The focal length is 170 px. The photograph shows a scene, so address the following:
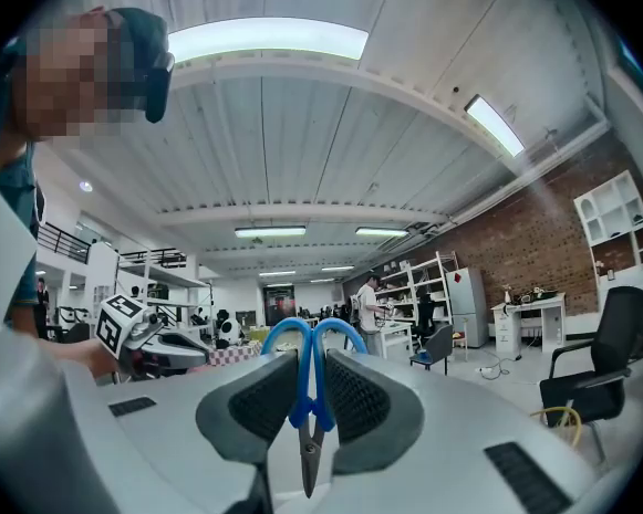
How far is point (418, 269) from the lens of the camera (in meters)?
5.526

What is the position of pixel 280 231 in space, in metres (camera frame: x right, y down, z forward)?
(-0.923, -0.585, 3.725)

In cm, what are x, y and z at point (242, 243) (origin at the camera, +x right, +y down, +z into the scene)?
(-260.6, -47.1, 524.8)

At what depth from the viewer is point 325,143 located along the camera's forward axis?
90.29 inches

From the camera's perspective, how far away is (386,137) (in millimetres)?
2254

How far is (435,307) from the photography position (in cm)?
446.9

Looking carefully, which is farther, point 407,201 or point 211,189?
point 407,201

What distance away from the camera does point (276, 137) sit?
208.0cm

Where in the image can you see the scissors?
(310, 394)

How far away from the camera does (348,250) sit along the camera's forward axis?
663.9 centimetres

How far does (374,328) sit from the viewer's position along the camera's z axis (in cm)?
291.5

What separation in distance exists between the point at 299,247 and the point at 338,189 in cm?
317.0

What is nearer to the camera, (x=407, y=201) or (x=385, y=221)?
(x=407, y=201)

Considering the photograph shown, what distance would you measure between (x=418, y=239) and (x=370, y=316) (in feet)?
13.377

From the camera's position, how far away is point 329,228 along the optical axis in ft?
16.551

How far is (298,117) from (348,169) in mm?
1307

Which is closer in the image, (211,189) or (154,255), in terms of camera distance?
(211,189)

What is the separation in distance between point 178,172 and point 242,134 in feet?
4.517
